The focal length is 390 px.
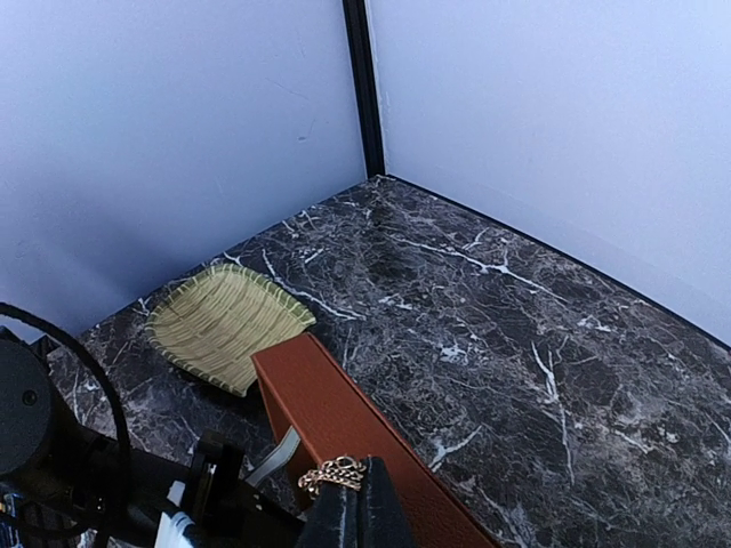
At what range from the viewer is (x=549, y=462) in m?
0.298

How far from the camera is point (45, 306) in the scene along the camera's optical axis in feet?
1.663

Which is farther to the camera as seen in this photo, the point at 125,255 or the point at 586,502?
the point at 125,255

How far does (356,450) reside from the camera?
0.112 m

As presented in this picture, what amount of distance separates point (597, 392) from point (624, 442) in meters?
0.064

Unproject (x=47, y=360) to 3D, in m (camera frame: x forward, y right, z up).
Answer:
(0.475, -0.485, -0.135)

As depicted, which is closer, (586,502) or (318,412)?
(318,412)

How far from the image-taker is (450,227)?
60.0 centimetres

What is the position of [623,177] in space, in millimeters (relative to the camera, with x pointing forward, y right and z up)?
(407, 341, 123)

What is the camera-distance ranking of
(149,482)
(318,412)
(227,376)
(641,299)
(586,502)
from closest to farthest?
(318,412)
(149,482)
(586,502)
(227,376)
(641,299)

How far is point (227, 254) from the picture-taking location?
0.624 m

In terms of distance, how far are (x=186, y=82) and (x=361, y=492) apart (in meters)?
0.614

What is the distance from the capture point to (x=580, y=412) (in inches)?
12.96

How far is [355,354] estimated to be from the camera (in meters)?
0.433

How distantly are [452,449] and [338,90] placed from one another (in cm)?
63.9

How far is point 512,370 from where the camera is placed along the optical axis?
15.13 inches

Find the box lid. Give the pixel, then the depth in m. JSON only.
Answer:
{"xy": [326, 405], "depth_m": 0.130}

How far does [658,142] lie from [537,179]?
0.652 ft
